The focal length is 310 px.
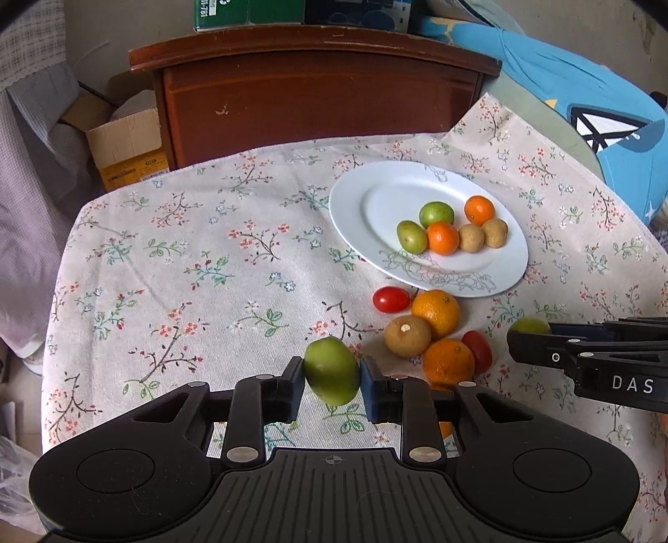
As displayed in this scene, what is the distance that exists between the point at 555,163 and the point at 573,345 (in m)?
0.311

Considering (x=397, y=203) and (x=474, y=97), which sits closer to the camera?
(x=397, y=203)

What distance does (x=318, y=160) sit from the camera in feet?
1.120

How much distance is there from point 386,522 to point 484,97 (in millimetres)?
477

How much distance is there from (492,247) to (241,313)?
234mm

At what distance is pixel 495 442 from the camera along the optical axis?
2.38 inches

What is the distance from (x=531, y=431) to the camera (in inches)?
2.42

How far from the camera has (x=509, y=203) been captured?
1.141ft

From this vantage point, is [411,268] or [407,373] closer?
[407,373]

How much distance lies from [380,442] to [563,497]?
135 millimetres

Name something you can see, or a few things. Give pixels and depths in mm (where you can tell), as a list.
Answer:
- round green fruit (329, 363): 141 mm
- dark wooden cabinet (317, 96): 324 mm
- blue cushion (605, 125)
- brown fruit (407, 335): 185 mm
- white plate (363, 208): 291 mm
- cardboard box (125, 146): 361 mm

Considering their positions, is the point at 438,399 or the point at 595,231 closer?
the point at 438,399

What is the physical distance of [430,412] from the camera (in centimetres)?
7.9

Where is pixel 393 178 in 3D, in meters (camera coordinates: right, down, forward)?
(0.066, -0.124, 0.332)

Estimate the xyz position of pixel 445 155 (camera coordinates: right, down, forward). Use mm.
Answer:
(159, -190, 396)

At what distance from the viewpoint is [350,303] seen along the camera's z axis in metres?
0.225

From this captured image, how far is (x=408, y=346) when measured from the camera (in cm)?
18.5

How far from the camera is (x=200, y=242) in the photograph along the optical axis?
0.257 m
